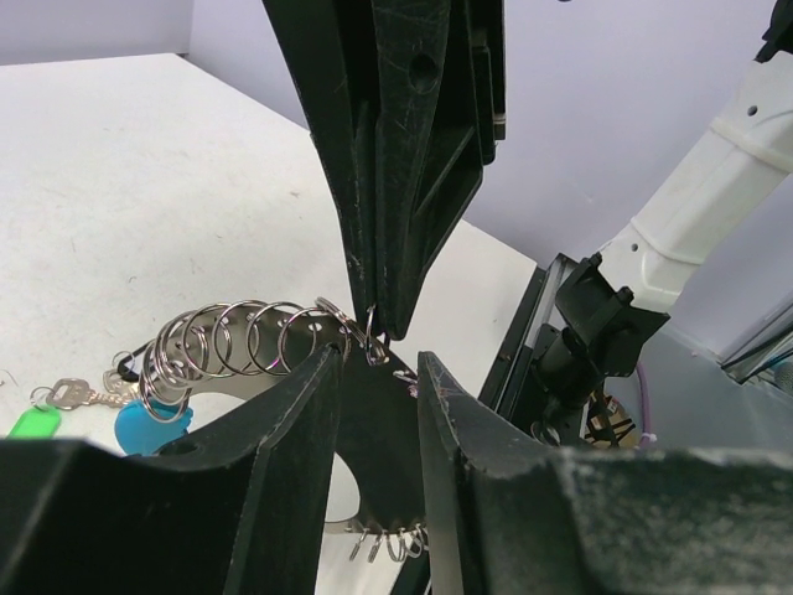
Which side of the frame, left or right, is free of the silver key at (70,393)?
right
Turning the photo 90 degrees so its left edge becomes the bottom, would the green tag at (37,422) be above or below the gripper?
below
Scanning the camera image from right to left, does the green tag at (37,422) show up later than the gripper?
yes
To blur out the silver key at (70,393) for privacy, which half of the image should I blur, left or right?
left
